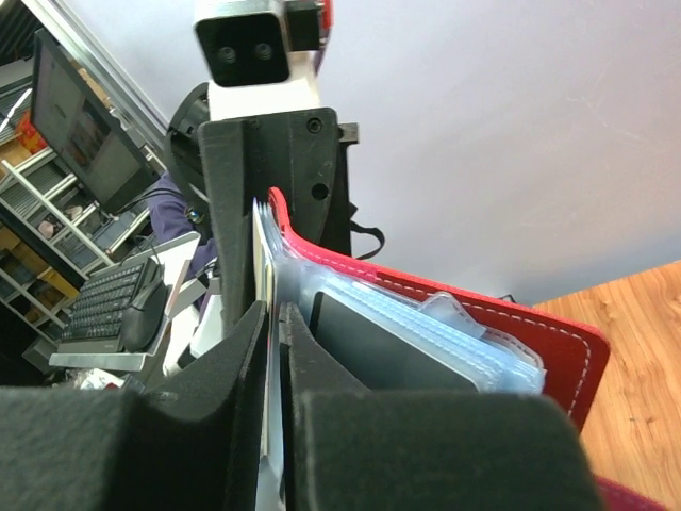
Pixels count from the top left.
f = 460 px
Work out how far point (222, 441) is from point (128, 56). Give it in inches. Return JSON.
=> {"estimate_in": 27.0}
depth of point (128, 56)
Give it in inches. Return JSON.
=> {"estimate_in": 23.9}
What is the direct line distance between point (560, 103) and point (555, 66)? Give it in inches. Return JSON.
=> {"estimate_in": 1.8}
What's the depth to point (196, 388)? Give it in inches. Return JSON.
=> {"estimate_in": 3.0}
What depth would a depth sensor at the camera report for point (79, 305)? Give it in inches. Return JSON.
=> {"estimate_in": 31.4}
